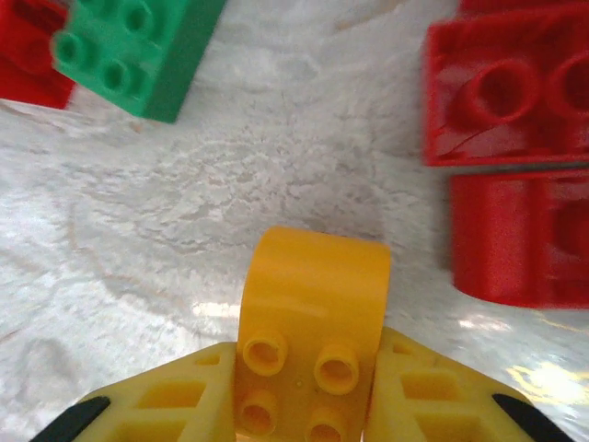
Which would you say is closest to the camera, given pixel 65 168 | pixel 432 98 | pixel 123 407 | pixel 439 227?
pixel 123 407

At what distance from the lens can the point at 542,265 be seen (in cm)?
8.1

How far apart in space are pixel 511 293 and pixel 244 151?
3.34 inches

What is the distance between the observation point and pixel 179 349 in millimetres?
132

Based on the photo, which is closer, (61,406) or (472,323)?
(472,323)

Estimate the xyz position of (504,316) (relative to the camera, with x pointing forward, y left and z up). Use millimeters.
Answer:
(106, -62, -28)

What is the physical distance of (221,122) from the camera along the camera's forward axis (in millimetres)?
116

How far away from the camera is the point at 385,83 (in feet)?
0.340

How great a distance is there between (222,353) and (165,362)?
0.066m

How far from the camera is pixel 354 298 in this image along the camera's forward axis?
0.080 m

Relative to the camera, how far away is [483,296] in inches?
3.55

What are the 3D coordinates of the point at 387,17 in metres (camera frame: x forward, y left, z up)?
(0.101, -0.026, 0.058)

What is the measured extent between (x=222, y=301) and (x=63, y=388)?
8.4cm

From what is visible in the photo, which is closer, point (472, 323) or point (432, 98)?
point (432, 98)

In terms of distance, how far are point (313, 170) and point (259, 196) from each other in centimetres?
2.0

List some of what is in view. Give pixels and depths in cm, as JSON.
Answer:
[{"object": "red brick", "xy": [506, 83], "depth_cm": 8.1}, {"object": "orange-yellow brick", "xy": [313, 295], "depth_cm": 8.1}]

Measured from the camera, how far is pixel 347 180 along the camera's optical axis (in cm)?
11.0

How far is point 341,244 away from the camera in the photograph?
0.091m
